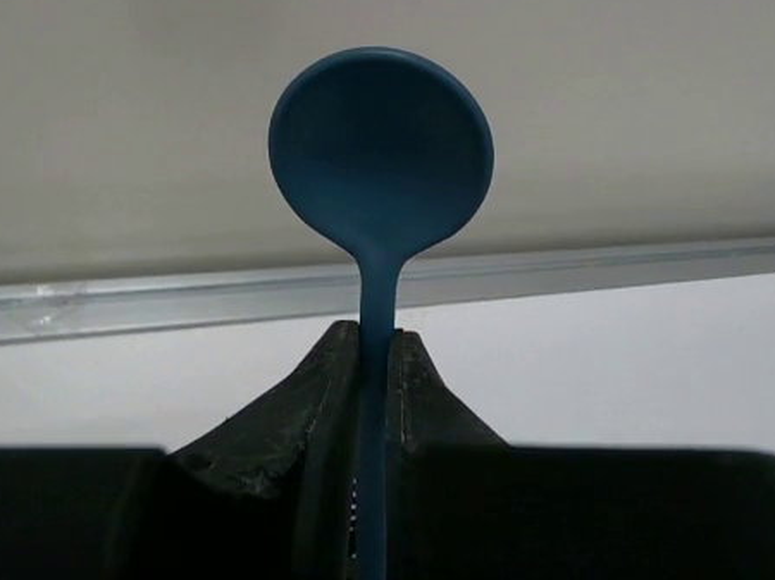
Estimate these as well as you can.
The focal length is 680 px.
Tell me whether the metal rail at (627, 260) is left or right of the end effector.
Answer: right
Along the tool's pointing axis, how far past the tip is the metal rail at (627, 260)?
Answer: 257 mm
